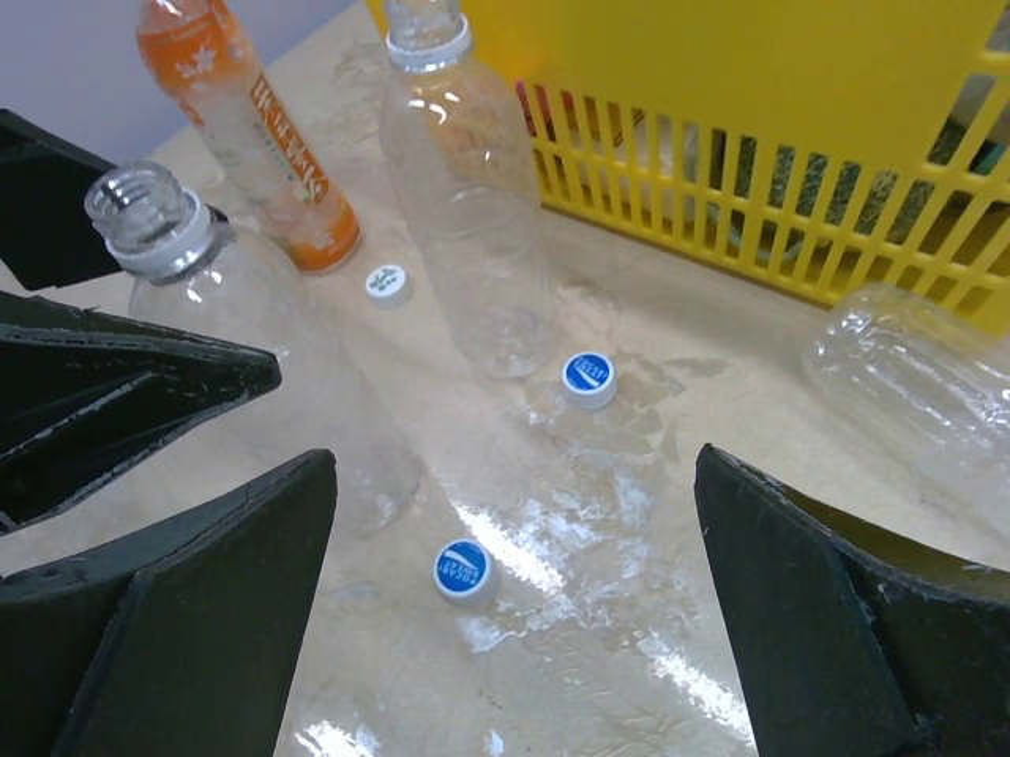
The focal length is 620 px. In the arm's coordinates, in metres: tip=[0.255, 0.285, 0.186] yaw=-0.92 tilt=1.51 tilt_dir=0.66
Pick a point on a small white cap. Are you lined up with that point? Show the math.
Small white cap: at (587, 377)
Spot straight below the gripper: (586, 645)
Error right in the image ≈ 0.012 m
Error up in the image ≈ 0.137 m
Image right, in the arm's axes = (cos(yaw), sin(yaw)) = (cos(-0.92), sin(-0.92)) = (0.606, -0.796)
Image up, in the arm's axes = (-sin(yaw), cos(yaw)) = (0.796, 0.606)
Move = error right × image right + error up × image up = 0.012 × (0.606, -0.796) + 0.137 × (0.796, 0.606) = (0.116, 0.073) m
Target = tip + move = (0.255, 0.285) + (0.116, 0.073) = (0.371, 0.358) m
Length of the move = √(0.116² + 0.073²) = 0.137 m
Lined up (within 0.02 m)? 0.137 ≥ 0.02, so no
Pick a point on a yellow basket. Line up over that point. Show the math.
Yellow basket: at (777, 141)
Spot straight below the gripper: (586, 645)
Error right in the image ≈ 0.114 m
Error up in the image ≈ 0.184 m
Image right, in the arm's axes = (cos(yaw), sin(yaw)) = (cos(-0.92), sin(-0.92)) = (0.606, -0.796)
Image up, in the arm's axes = (-sin(yaw), cos(yaw)) = (0.796, 0.606)
Move = error right × image right + error up × image up = 0.114 × (0.606, -0.796) + 0.184 × (0.796, 0.606) = (0.216, 0.021) m
Target = tip + move = (0.255, 0.285) + (0.216, 0.021) = (0.471, 0.306) m
Length of the move = √(0.216² + 0.021²) = 0.217 m
Lined up to begin with (within 0.02 m)? 0.217 ≥ 0.02, so no
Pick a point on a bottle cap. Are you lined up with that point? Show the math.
Bottle cap: at (387, 284)
Spot straight below the gripper: (586, 645)
Error right in the image ≈ -0.116 m
Error up in the image ≈ 0.232 m
Image right, in the arm's axes = (cos(yaw), sin(yaw)) = (cos(-0.92), sin(-0.92)) = (0.606, -0.796)
Image up, in the arm's axes = (-sin(yaw), cos(yaw)) = (0.796, 0.606)
Move = error right × image right + error up × image up = -0.116 × (0.606, -0.796) + 0.232 × (0.796, 0.606) = (0.114, 0.233) m
Target = tip + move = (0.255, 0.285) + (0.114, 0.233) = (0.369, 0.518) m
Length of the move = √(0.114² + 0.233²) = 0.259 m
Lined up (within 0.02 m)? 0.259 ≥ 0.02, so no
